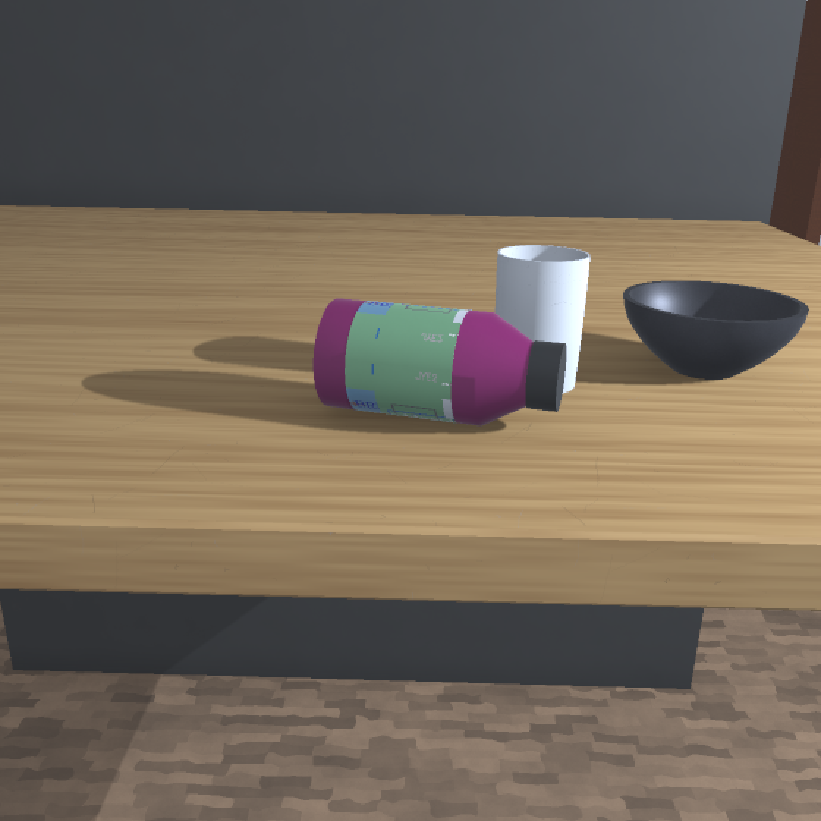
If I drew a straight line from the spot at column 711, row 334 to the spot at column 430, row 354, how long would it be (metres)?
roughly 0.150 metres
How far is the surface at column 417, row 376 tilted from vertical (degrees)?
roughly 4 deg
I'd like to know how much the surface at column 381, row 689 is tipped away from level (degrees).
roughly 0 deg
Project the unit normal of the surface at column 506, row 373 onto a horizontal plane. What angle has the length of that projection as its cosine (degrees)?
roughly 14 deg
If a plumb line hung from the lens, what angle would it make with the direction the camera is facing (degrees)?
roughly 69 deg
